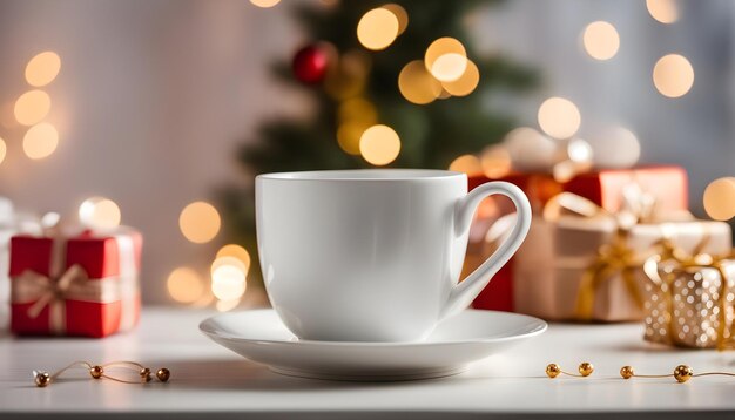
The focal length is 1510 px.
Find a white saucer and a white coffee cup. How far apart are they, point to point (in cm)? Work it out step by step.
White saucer: pixel (371, 357), depth: about 63.4 cm
White coffee cup: pixel (373, 249), depth: about 65.6 cm
Difference across the image: about 4.5 cm
Depth difference = 65.6 - 63.4 = 2.2 cm
Straight-line distance = sqrt(difference across the image^2 + depth difference^2) = sqrt(4.5^2 + 2.2^2) = 5.0 cm
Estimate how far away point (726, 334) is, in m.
0.753
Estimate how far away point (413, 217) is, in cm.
65.9
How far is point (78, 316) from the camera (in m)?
0.786
